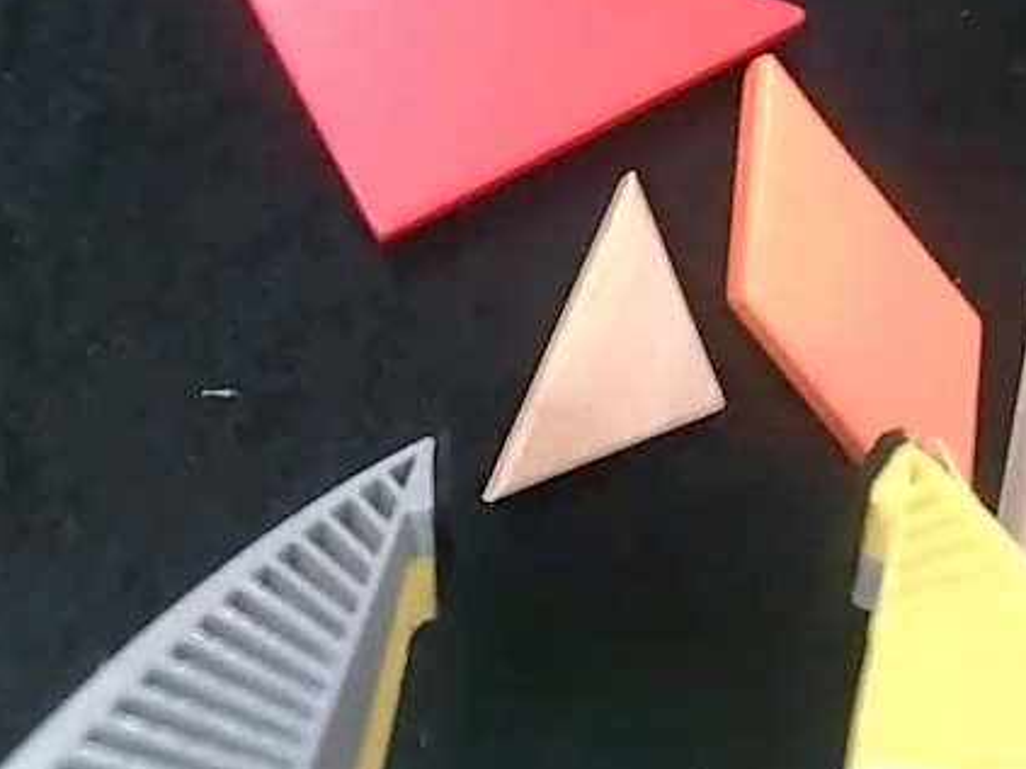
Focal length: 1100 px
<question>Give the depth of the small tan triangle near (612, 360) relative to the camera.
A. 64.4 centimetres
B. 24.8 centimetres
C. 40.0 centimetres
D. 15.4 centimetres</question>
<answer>D.</answer>
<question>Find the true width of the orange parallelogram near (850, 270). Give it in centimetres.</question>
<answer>2.8 centimetres</answer>
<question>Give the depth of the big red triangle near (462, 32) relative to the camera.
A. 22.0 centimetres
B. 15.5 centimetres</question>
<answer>B.</answer>
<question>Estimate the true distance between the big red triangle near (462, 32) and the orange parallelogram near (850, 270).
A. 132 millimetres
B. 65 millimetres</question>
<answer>B.</answer>
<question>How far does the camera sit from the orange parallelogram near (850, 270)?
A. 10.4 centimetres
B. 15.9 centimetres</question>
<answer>B.</answer>
